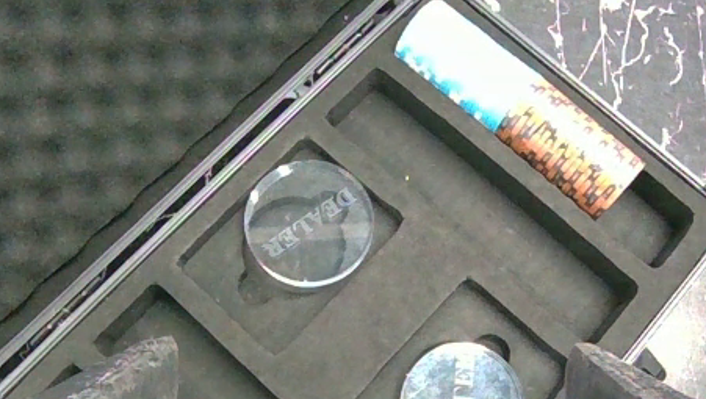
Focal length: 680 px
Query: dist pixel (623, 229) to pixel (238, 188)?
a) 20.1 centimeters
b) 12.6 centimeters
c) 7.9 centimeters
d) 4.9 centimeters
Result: a
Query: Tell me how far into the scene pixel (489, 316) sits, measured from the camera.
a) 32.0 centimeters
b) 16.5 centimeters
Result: a
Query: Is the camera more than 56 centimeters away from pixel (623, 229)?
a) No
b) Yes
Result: a
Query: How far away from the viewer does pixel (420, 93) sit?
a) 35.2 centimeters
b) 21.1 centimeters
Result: a
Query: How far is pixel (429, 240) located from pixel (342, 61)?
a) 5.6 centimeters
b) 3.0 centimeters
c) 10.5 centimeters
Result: c
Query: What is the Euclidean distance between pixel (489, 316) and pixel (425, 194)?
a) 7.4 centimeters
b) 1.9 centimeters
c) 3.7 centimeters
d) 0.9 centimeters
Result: a
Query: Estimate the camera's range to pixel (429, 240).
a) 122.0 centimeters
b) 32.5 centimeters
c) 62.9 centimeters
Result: b
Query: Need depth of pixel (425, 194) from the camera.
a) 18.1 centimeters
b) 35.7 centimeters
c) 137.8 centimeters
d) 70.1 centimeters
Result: b
